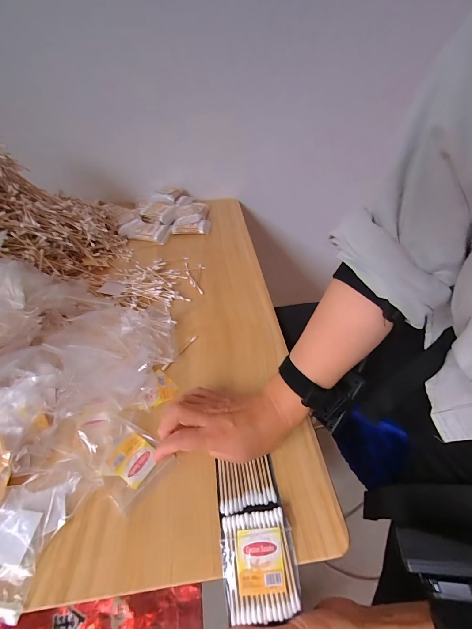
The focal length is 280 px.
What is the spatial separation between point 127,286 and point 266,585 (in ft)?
1.456

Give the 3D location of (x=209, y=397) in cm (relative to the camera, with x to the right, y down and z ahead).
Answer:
(-3.0, 9.5, 31.6)

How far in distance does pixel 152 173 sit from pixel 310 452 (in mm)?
634

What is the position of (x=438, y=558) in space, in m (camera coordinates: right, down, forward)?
(0.163, 0.197, 0.223)

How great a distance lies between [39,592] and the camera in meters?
0.226

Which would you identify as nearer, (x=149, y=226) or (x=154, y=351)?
(x=154, y=351)

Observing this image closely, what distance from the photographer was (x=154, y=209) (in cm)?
67.4

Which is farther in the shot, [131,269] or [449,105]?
[449,105]

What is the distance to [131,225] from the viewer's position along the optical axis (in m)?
0.632

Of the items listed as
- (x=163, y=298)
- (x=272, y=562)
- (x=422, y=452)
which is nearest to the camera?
(x=272, y=562)

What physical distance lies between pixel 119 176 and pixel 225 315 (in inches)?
17.33

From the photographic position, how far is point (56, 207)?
53.1 centimetres

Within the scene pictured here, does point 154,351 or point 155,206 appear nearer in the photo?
point 154,351

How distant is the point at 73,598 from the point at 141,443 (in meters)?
0.122

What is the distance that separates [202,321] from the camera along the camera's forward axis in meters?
0.454

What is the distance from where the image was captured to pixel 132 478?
0.283 metres

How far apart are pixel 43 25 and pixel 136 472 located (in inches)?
17.94

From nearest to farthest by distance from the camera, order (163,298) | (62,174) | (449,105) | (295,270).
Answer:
1. (163,298)
2. (62,174)
3. (295,270)
4. (449,105)

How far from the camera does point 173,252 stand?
596 mm

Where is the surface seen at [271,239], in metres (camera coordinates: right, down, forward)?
(0.106, -0.228, 0.837)

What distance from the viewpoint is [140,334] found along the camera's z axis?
0.413 meters

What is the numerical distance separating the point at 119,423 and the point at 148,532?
0.363 feet

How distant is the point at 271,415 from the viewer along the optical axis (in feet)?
0.933
